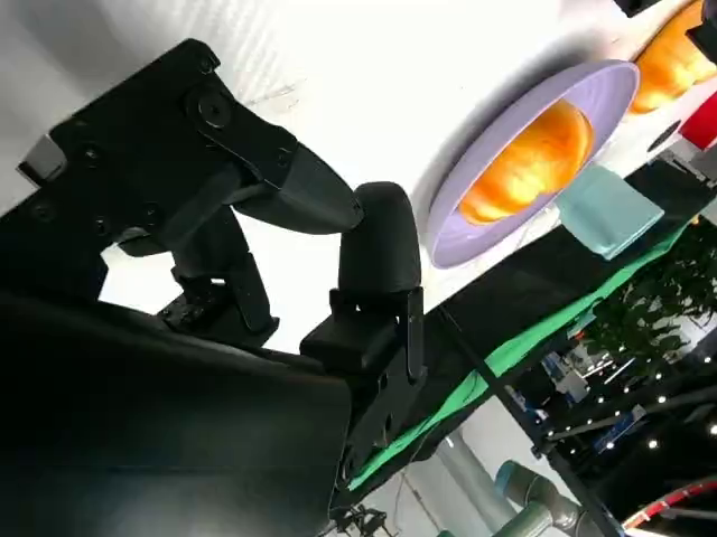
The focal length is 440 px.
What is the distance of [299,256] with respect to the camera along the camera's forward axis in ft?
0.892

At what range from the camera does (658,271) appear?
3651mm

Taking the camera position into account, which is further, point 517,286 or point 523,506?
point 523,506

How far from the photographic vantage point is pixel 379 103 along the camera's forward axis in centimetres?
20.3

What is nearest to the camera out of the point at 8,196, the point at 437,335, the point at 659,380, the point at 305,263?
the point at 8,196

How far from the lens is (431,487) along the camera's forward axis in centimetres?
160.3

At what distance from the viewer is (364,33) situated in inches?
6.48

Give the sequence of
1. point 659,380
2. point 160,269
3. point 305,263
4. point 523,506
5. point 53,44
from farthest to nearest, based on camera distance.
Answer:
point 659,380 → point 523,506 → point 305,263 → point 160,269 → point 53,44

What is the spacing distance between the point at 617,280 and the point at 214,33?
111.3 cm

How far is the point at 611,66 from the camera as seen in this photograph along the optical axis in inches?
10.28

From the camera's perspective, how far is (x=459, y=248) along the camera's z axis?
39.8 centimetres

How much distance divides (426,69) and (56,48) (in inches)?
5.80

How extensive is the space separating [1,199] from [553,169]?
11.18 inches

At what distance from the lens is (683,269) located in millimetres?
3535

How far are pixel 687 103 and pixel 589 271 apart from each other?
44.5 centimetres

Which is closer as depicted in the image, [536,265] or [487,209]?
[487,209]

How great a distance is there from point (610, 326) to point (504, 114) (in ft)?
13.853

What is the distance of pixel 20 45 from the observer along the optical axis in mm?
107

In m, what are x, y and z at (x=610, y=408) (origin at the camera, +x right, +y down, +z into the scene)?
(2.601, 1.413, 4.509)

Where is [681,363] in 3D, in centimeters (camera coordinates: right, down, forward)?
(305.3, 85.5, 410.9)

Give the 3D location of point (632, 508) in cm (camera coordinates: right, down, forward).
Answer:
(265.8, 229.7, 422.1)

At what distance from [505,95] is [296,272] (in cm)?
17.0

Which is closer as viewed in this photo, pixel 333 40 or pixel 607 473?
pixel 333 40
